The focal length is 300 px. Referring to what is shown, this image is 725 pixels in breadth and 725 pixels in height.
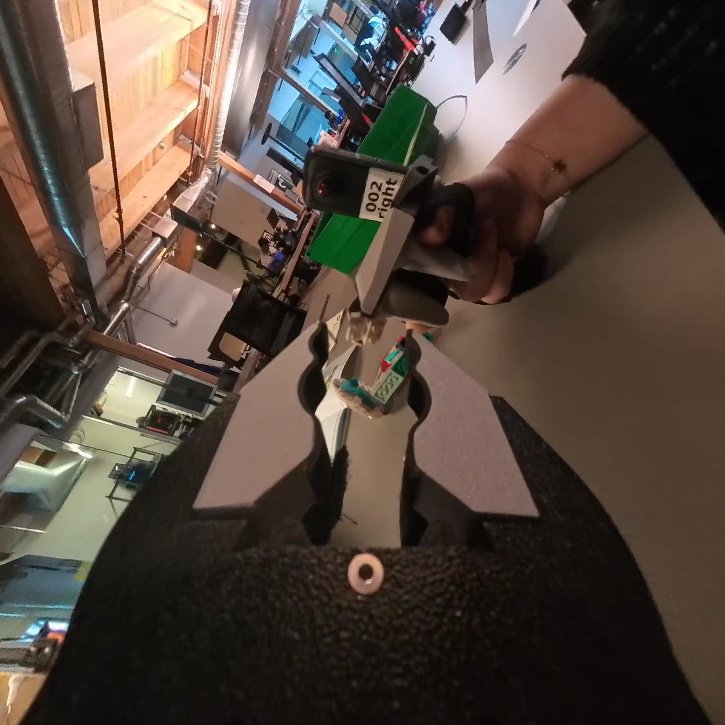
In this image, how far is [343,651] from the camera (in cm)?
4.2

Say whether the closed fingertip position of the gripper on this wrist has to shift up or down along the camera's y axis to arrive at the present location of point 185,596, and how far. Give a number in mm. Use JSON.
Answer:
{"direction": "down", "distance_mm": 51}

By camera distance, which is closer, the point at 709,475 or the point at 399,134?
the point at 709,475

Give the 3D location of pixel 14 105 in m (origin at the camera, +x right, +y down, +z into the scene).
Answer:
(-2.350, -1.735, 2.054)

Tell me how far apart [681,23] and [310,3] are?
7412 mm

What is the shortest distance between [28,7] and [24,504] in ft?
19.568

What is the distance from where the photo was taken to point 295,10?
474.1 cm

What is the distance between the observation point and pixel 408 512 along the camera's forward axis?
23.3 centimetres

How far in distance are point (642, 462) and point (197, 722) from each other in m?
0.169

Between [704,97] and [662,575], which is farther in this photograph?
[704,97]

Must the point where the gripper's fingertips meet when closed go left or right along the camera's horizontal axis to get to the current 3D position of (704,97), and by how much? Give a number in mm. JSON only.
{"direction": "right", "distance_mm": 179}

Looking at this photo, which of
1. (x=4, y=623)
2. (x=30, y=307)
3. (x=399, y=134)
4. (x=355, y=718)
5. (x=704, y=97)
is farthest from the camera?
(x=4, y=623)

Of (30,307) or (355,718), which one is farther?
(30,307)

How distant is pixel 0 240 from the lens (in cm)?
271.4

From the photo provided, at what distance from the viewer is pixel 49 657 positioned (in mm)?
509

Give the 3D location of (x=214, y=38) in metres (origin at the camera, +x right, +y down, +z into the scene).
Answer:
(-2.250, -4.922, 4.619)

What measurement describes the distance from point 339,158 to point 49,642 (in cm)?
87.0

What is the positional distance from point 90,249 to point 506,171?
4.643 m

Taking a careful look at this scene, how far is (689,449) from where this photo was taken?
0.395ft

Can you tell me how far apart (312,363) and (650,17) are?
255 millimetres

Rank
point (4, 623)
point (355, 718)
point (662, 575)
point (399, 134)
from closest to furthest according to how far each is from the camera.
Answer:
1. point (355, 718)
2. point (662, 575)
3. point (399, 134)
4. point (4, 623)

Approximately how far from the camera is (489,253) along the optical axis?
0.198 m

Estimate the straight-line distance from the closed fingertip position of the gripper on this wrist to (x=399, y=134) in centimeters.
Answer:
60.4

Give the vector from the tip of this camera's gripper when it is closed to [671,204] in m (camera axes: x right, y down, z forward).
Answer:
(0.167, -0.070, 0.012)

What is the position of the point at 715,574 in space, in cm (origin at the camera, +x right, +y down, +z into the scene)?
(12.0, 7.2, 10.3)

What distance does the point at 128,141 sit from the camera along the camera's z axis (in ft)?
14.106

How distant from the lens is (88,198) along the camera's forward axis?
295.5cm
